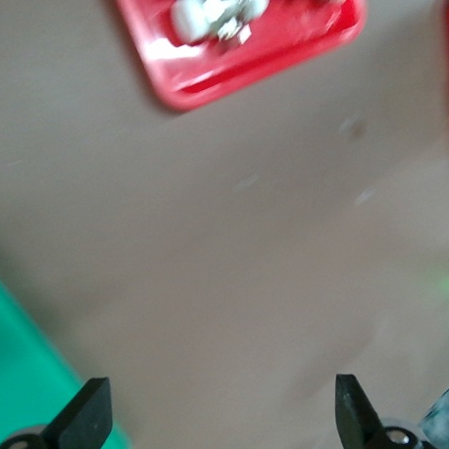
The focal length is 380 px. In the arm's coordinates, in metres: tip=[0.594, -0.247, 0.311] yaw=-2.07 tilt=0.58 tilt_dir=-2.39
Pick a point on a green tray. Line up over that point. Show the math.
Green tray: at (7, 382)
Going straight down, the gripper lands at: (90, 235)
Offset right in the image: about -0.105 m
Offset up in the image: about -0.146 m
Image right, in the arm's axes = (cos(yaw), sin(yaw)) = (cos(-2.07), sin(-2.07)) = (-0.479, -0.878)
Image up, in the arm's axes = (-sin(yaw), cos(yaw)) = (0.878, -0.479)
Move = offset right * image right + offset up * image up = -0.105 * (-0.479, -0.878) + (-0.146) * (0.878, -0.479) = (-0.078, 0.162) m
New position = tip + move = (0.594, -0.247) + (-0.078, 0.162) = (0.516, -0.085) m
Distance to move = sqrt((-0.078)^2 + 0.162^2) = 0.180 m
Lined up before moving (within 0.02 m)? 0.180 >= 0.02, so no
